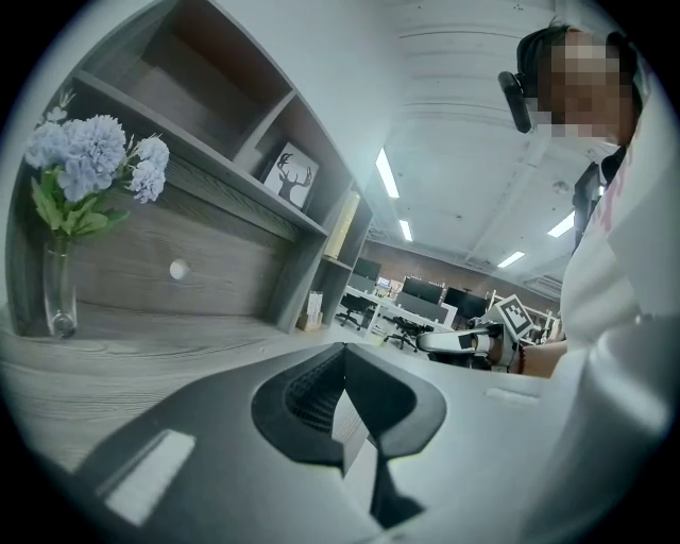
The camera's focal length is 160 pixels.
Prompt: Pixel (332,320) is it farther from camera than pixel (427,306)?
Response: No

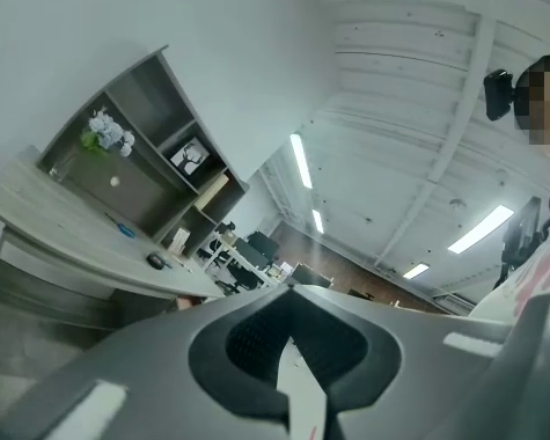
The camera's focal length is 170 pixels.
Prompt: Pixel (320,251) is it farther from camera than pixel (365,77)?
Response: Yes

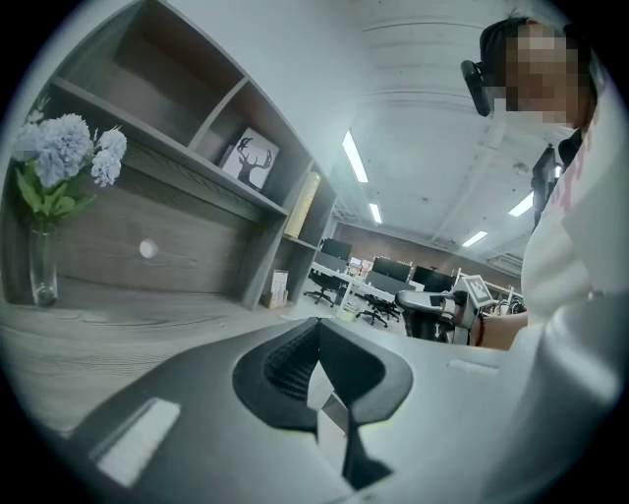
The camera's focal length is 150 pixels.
Prompt: Pixel (406,143) is it farther from camera than pixel (342,276)?
Response: No

